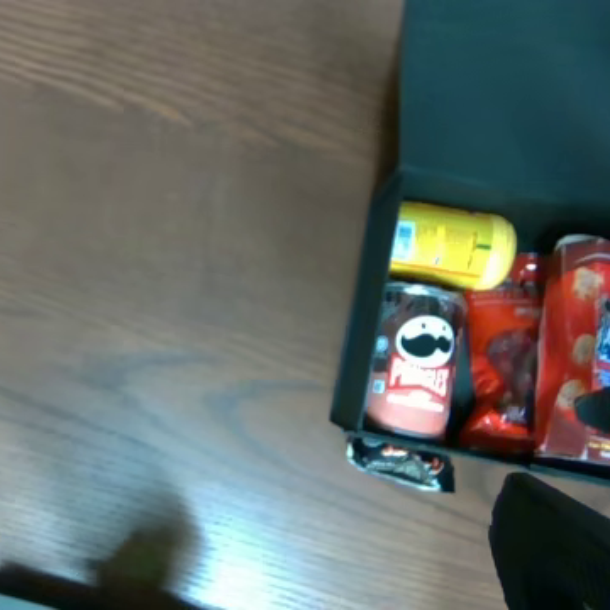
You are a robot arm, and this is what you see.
<question>How much space is there between your fingertips and the red biscuit pack at pixel (x=607, y=280)? Roughly is fine.</question>
<answer>Approximately 0.36 m</answer>
